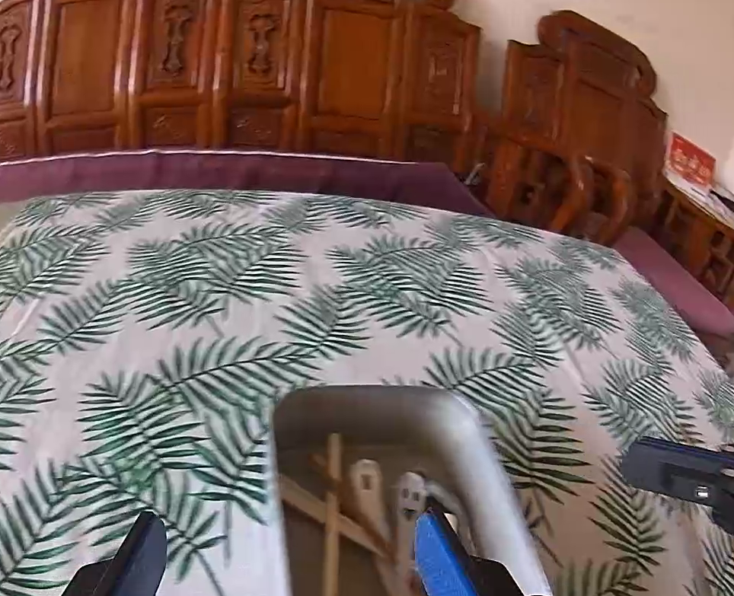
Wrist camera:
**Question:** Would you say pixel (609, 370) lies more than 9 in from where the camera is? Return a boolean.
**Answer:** True

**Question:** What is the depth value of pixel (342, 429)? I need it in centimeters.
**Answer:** Approximately 27.0 cm.

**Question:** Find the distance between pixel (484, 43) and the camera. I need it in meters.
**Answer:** Approximately 1.245 m.

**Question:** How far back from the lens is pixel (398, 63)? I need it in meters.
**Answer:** Approximately 1.185 m.

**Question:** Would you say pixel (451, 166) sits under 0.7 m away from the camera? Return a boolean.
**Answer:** False

